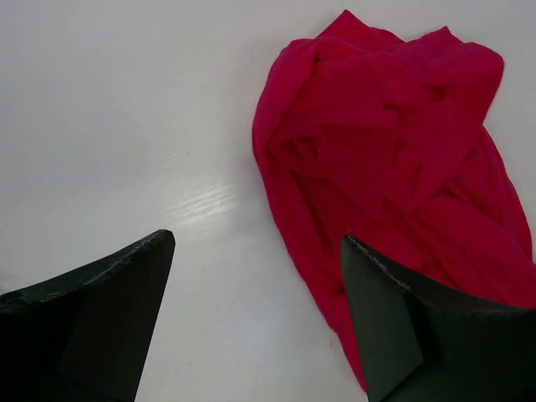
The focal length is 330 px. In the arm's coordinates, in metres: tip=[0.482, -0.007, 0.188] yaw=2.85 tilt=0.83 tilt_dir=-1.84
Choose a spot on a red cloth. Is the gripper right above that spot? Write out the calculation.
Red cloth: pixel (373, 146)
Where the gripper would land: (267, 212)
Error right in the picture: about 0.084 m
Error up in the picture: about 0.057 m
Picture right, in the arm's axes = (cos(yaw), sin(yaw)) = (cos(2.85), sin(2.85)) = (-0.958, 0.287)
Picture up, in the arm's axes = (-sin(yaw), cos(yaw)) = (-0.287, -0.958)
Move = error right * picture right + error up * picture up = 0.084 * (-0.958, 0.287) + 0.057 * (-0.287, -0.958) = (-0.097, -0.030) m
Target = tip + move = (0.482, -0.007) + (-0.097, -0.030) = (0.385, -0.037) m
Distance to move = sqrt((-0.097)^2 + (-0.030)^2) = 0.102 m
Lined up (within 0.02 m)? 0.102 >= 0.02, so no
